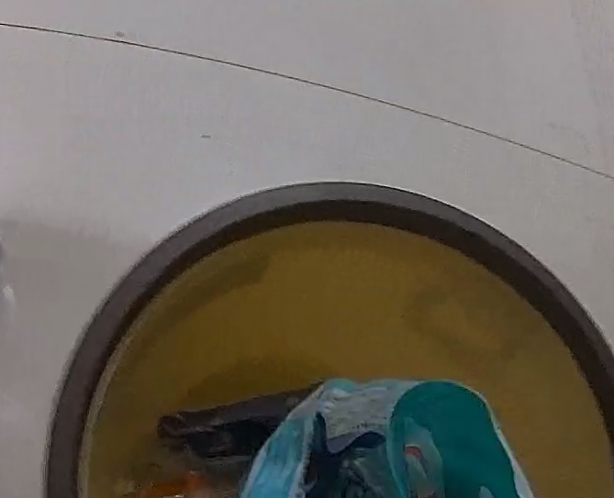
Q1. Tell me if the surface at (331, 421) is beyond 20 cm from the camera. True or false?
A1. False.

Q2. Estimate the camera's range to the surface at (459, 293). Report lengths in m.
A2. 0.323 m.

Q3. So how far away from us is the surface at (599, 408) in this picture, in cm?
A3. 28.9 cm.

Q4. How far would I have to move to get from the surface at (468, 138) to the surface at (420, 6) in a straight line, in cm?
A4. 19.5 cm.

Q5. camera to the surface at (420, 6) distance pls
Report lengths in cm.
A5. 77.9 cm.

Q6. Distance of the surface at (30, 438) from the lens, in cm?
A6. 44.5 cm.

